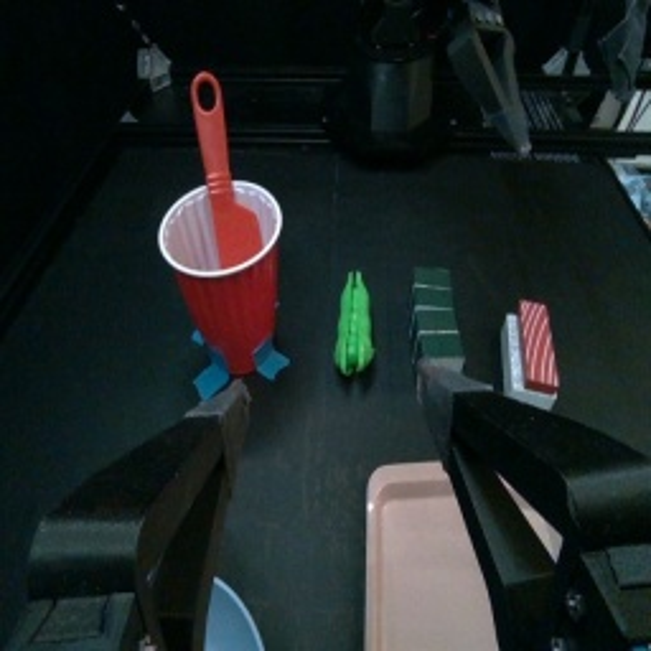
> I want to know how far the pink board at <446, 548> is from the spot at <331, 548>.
8.9 centimetres
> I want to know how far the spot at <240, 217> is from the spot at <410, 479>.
23.1 centimetres
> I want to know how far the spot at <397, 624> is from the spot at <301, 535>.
8.6 centimetres
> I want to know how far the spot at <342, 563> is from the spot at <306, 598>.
3.3 centimetres
